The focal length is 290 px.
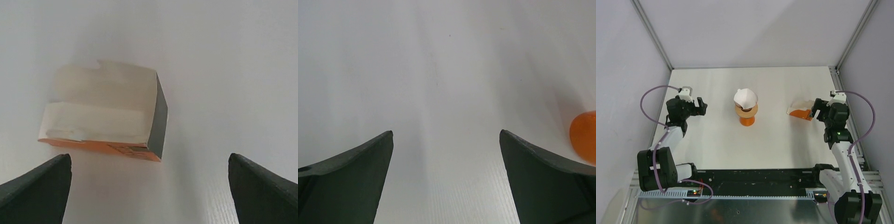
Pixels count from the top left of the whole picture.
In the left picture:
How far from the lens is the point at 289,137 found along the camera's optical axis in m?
0.301

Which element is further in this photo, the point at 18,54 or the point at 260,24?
the point at 18,54

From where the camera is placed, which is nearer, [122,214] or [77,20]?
[122,214]

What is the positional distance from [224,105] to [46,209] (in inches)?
9.71

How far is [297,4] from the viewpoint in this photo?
35.1 centimetres

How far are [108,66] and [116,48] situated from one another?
132 mm

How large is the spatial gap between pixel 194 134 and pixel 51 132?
14.9 cm

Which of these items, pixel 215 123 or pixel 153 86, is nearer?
pixel 153 86

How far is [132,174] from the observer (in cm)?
30.8

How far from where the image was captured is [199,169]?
0.302 metres

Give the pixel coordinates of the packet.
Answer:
(105, 114)

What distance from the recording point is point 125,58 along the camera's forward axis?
0.354 meters

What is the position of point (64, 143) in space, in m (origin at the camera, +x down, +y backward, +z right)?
(0.031, -0.290, -0.085)

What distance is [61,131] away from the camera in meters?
0.242

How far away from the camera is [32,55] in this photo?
0.372 m

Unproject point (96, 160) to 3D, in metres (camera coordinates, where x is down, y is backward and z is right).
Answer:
(0.053, -0.318, -0.058)

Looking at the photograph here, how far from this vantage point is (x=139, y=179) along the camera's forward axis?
306 millimetres

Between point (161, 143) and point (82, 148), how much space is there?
9.3cm
